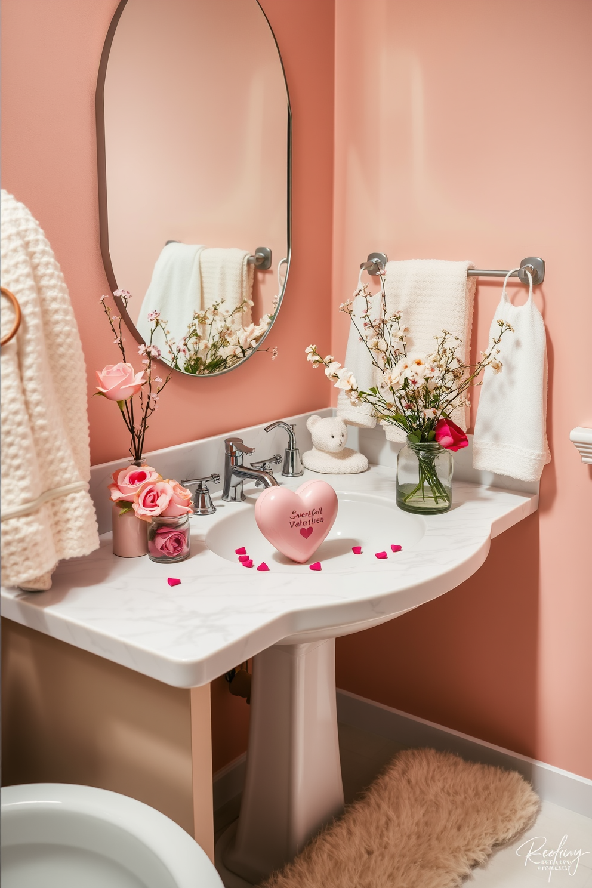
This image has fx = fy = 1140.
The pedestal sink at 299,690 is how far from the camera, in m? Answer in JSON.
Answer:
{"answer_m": 2.15}
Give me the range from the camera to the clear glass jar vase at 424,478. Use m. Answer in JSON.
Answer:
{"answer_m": 2.25}
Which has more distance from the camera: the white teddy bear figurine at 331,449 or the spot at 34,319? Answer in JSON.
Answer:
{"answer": "white teddy bear figurine at 331,449"}
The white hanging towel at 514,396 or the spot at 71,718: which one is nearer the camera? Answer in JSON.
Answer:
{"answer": "spot at 71,718"}
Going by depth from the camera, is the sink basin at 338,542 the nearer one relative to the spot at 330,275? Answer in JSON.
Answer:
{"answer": true}
